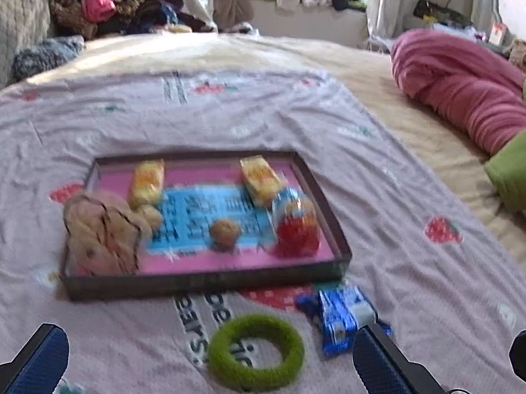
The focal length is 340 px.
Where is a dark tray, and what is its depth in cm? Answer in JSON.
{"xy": [203, 284], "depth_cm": 33.4}
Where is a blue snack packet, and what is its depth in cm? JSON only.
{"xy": [341, 312], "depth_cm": 28.9}
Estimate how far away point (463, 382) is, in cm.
23.5
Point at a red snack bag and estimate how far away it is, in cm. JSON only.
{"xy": [295, 225], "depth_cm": 35.6}
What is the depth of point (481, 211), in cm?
46.3
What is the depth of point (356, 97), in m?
0.830
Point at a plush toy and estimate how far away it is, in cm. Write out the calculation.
Position in the image: (103, 231)
Opposite edges: (66, 233), (152, 233)
Size in the image = 152 - 66 = 86 px
Actual size ≈ 9.2 cm
Distance = focal length · actual size / size in the image = 340 · 9.2 / 86 = 36.4 cm
